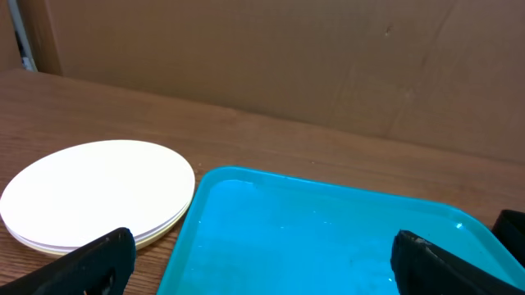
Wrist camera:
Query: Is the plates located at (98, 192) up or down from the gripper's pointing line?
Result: down
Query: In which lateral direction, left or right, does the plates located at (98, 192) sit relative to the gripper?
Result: left
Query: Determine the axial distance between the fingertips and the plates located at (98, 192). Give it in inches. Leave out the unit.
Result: 7.4
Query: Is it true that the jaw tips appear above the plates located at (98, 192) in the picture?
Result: no
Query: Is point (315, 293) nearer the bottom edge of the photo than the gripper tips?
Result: yes
